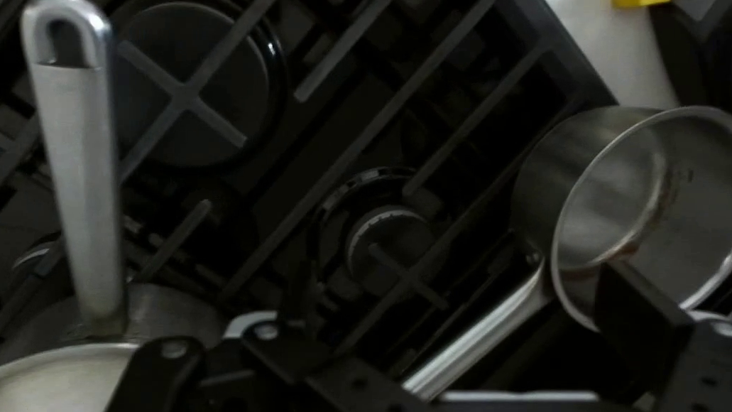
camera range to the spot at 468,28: 342 mm.
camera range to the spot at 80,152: 210 mm.
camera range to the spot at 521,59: 362 mm.
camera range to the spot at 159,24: 333 mm.
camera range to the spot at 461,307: 436 mm.
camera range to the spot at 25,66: 328 mm.
